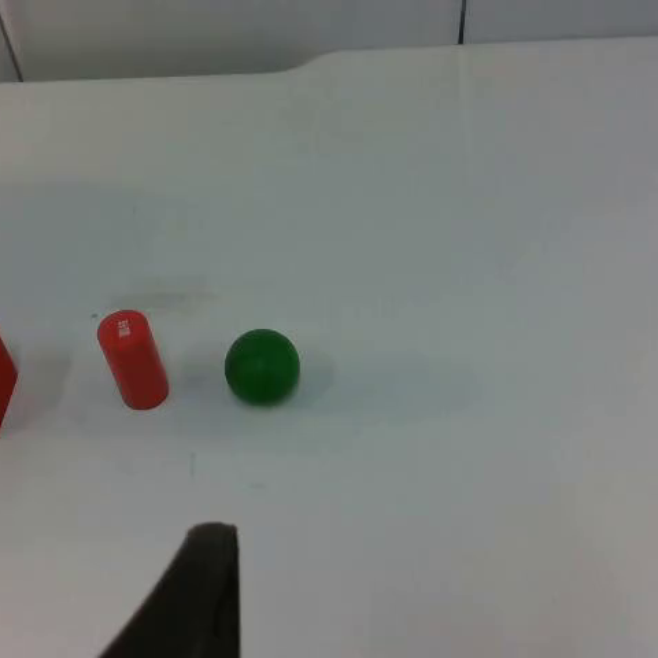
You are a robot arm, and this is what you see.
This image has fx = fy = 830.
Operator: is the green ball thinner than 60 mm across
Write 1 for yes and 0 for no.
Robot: 1
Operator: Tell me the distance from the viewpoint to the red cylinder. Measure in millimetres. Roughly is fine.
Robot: ~451 mm
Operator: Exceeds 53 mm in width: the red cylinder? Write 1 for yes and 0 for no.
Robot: 0
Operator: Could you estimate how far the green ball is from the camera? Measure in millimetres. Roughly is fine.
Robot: ~463 mm
